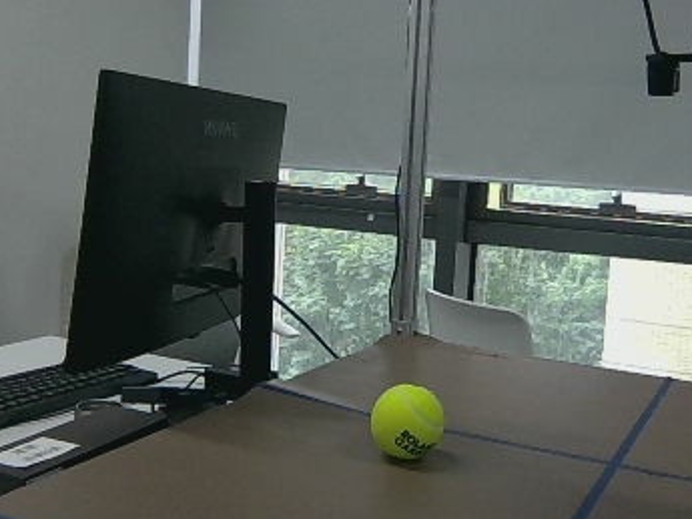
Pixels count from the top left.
From where the picture was taken, the point at (105, 33) is about 248 centimeters away.
The point at (141, 301) is at a depth of 106 centimeters.
The distance of the point at (105, 33) from the point at (644, 497) is about 207 centimeters.
The estimated depth of the point at (89, 227) from the camera is 94 centimeters.
Seen from the camera, the point at (81, 423) lies at a depth of 103 centimeters.
The camera depth at the point at (644, 497) is 80 centimeters.
